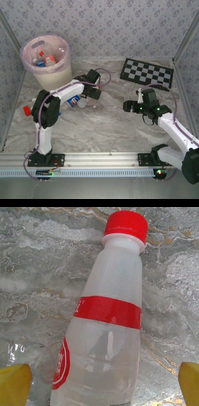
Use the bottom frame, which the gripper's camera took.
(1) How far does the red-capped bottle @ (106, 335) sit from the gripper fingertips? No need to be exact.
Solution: 2 centimeters.
